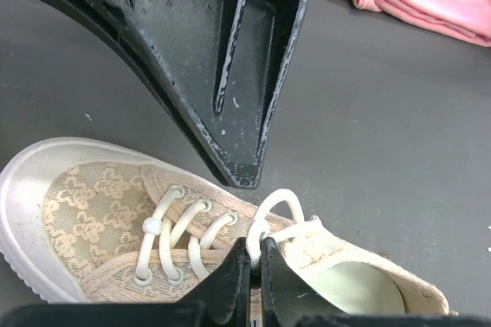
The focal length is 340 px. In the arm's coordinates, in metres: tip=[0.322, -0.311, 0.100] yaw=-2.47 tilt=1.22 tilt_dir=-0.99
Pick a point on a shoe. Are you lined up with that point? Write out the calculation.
Shoe: at (98, 221)
Where the gripper would land if lowered straight down: (227, 272)
Gap right in the image ≈ -0.075 m
Gap up in the image ≈ 0.018 m
Image right, in the arm's axes = (cos(yaw), sin(yaw)) = (cos(-2.47), sin(-2.47)) = (-0.783, -0.622)
Image up, in the arm's axes = (-sin(yaw), cos(yaw)) = (0.622, -0.783)
Move = gap right × image right + gap up × image up = -0.075 × (-0.783, -0.622) + 0.018 × (0.622, -0.783) = (0.070, 0.033) m
Target = tip + move = (0.322, -0.311) + (0.070, 0.033) = (0.392, -0.278) m
Distance to move = √(0.070² + 0.033²) = 0.077 m
Lined up (within 0.02 m)? 0.077 ≥ 0.02, so no
